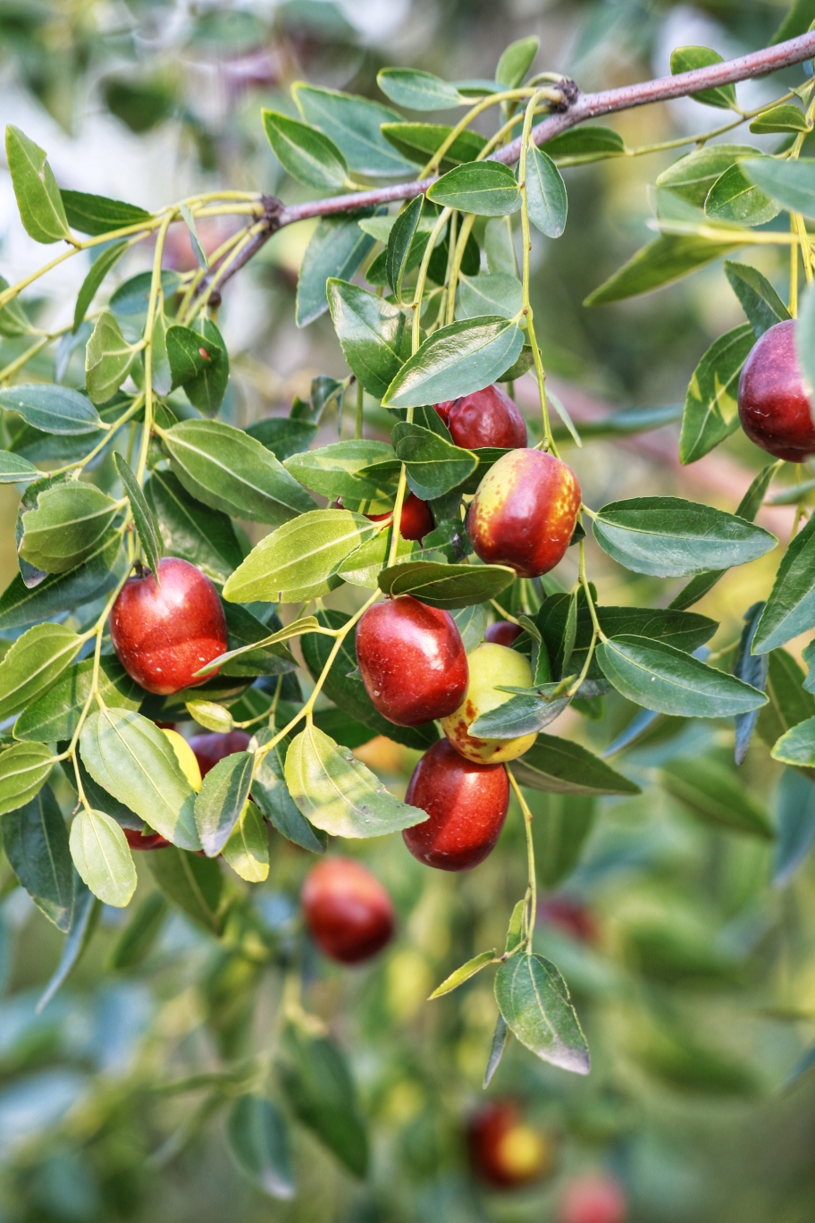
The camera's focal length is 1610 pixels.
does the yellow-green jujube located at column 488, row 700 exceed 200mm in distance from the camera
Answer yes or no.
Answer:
yes
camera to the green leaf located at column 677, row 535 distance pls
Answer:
342mm
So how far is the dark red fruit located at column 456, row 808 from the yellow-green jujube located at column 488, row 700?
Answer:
26mm
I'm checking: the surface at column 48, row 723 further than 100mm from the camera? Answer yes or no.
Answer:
yes
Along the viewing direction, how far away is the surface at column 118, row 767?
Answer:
343mm
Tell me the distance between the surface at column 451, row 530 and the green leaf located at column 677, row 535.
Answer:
48mm
